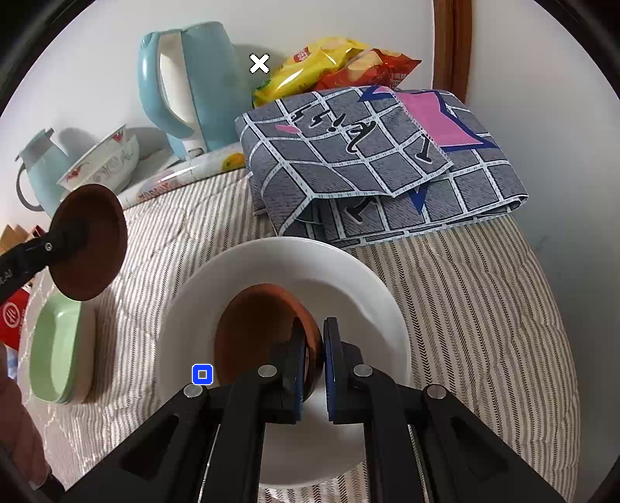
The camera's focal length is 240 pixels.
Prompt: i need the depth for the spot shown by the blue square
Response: 11.1 centimeters.

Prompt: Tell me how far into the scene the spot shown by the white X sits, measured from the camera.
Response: 29.6 centimeters.

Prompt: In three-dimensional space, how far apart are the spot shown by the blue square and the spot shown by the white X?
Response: 45.2 centimeters.

